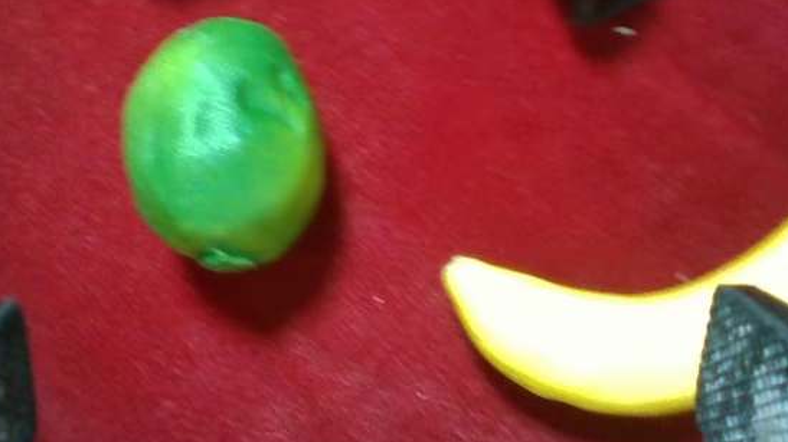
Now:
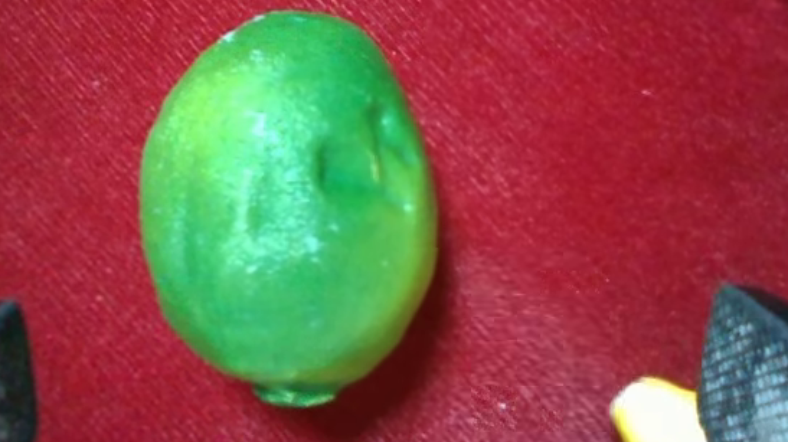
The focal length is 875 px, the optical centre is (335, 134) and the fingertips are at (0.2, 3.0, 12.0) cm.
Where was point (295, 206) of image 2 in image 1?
[224, 116]
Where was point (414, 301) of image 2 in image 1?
[307, 198]
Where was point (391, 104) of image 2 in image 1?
[287, 67]
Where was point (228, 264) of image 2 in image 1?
[180, 154]
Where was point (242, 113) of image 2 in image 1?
[191, 64]
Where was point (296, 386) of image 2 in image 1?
[226, 247]
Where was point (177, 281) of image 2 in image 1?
[147, 173]
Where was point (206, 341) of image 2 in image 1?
[165, 213]
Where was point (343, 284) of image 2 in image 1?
[255, 168]
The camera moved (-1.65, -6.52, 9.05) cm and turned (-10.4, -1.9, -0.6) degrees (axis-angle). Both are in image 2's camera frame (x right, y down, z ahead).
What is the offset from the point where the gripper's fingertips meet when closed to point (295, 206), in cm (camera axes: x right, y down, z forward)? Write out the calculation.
Same point in image 1: (224, 116)
Lens distortion: small
Without the rotation = (224, 116) rotated by (10.4, 1.9, 0.6) degrees = (253, -46)
Shift in y = -46 − 206 = -252 px
Pixels from centre = -46 − 134 = -180 px
Depth = (focal length × move down − pixels from centre × move ahead) / shift = (875 × (-6.52) − (-180) × 9.05) / (-252) = (-5705 − (-1629)) / (-252) = -4076 / (-252) = 16.2 cm
Right of the camera = (x − centre x) × depth / focal length = (295 − 335) × 16.2 / 875 = -0.7 cm
Down from the camera = (y − centre y) × depth / focal length = (206 − 134) × 16.2 / 875 = 1.3 cm
From the fingertips = (right, down, depth) − fingertips = (-0.7, 1.3, 16.2) − (0.2, 3.0, 12.0) = (-0.9, -1.7, 4.2) cm
Between the fingers? no
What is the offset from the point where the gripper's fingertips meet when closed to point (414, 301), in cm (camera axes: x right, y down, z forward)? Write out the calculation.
Same point in image 1: (307, 198)
Lens distortion: small
Without the rotation = (307, 198) rotated by (10.4, 1.9, 0.6) degrees = (336, 39)
Shift in y = 39 − 301 = -262 px
Pixels from centre = 39 − 134 = -95 px
Depth = (focal length × move down − pixels from centre × move ahead) / shift = (875 × (-6.52) − (-95) × 9.05) / (-262) = (-5705 − (-859.75)) / (-262) = -4845.25 / (-262) = 18.5 cm
Right of the camera = (x − centre x) × depth / focal length = (414 − 335) × 18.5 / 875 = 1.7 cm
Down from the camera = (y − centre y) × depth / focal length = (301 − 134) × 18.5 / 875 = 3.5 cm
From the fingertips = (right, down, depth) − fingertips = (1.7, 3.5, 18.5) − (0.2, 3.0, 12.0) = (1.5, 0.5, 6.5) cm
Between the fingers? no
